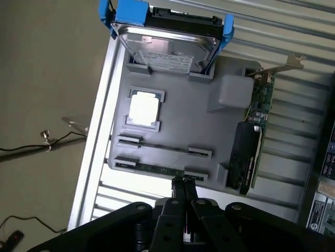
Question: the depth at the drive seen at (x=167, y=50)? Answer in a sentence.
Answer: The estimated depth of the drive seen at (x=167, y=50) from the camera is 21.4 centimetres.

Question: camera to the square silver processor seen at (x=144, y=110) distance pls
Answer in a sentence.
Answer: In camera coordinates, the square silver processor seen at (x=144, y=110) has a depth of 31.5 centimetres.

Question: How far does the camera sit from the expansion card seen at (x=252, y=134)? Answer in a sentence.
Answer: The z-distance from the camera to the expansion card seen at (x=252, y=134) is 25.2 centimetres.

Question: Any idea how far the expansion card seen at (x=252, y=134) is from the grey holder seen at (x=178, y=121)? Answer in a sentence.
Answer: In the real scene, the expansion card seen at (x=252, y=134) and the grey holder seen at (x=178, y=121) are separated by 11.6 centimetres, point to point.

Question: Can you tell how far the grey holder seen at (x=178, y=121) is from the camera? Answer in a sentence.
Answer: Seen from the camera, the grey holder seen at (x=178, y=121) lies at a depth of 32.6 centimetres.

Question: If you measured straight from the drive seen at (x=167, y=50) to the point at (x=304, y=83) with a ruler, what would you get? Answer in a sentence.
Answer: distance from the drive seen at (x=167, y=50) to the point at (x=304, y=83) is roughly 24.5 centimetres

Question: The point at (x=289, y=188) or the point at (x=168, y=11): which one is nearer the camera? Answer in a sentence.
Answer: Between the point at (x=289, y=188) and the point at (x=168, y=11), the one that comes first in depth is the point at (x=168, y=11).

